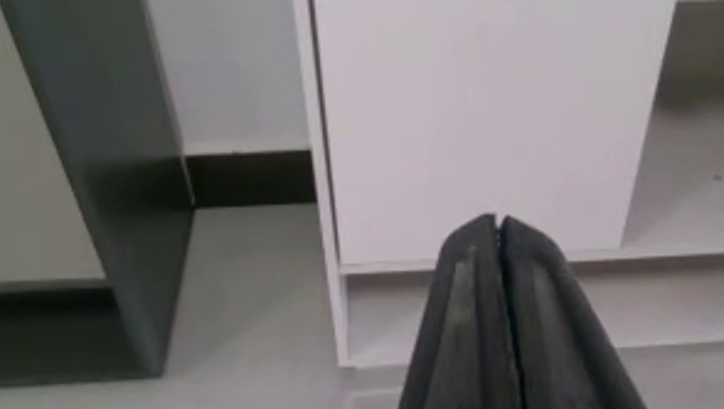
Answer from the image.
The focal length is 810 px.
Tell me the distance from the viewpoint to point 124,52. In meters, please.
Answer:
Close to 0.72 meters.
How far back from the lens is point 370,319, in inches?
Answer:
It's 30 inches away.
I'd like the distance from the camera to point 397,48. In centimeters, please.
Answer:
That's 54 centimeters.
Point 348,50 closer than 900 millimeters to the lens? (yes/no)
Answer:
Yes.
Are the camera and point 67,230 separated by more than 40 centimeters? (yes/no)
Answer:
Yes.
